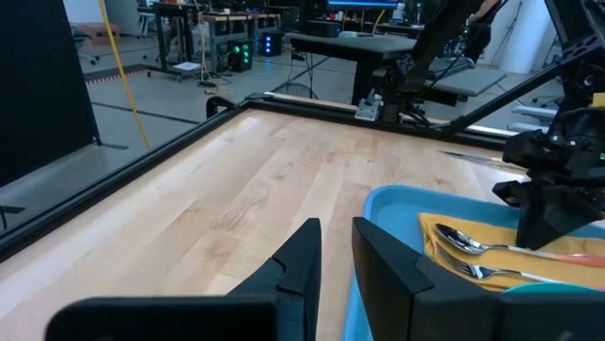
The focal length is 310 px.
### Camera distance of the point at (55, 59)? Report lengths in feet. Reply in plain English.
The distance from the camera to the point at (55, 59) comes out to 7.2 ft.

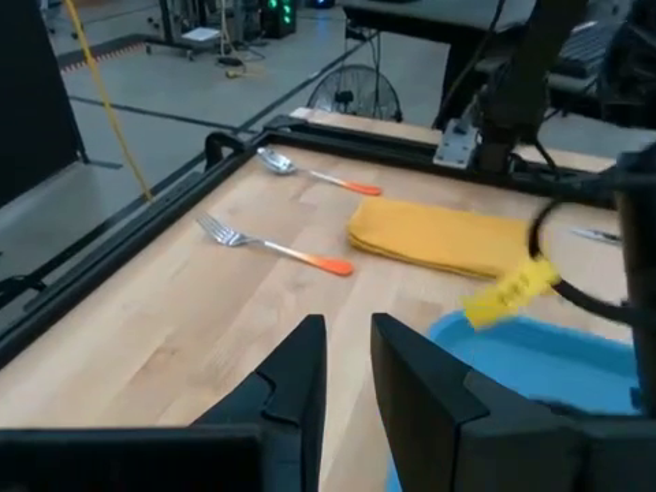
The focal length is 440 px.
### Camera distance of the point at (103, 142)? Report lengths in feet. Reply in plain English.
The distance from the camera to the point at (103, 142) comes out to 9.8 ft.

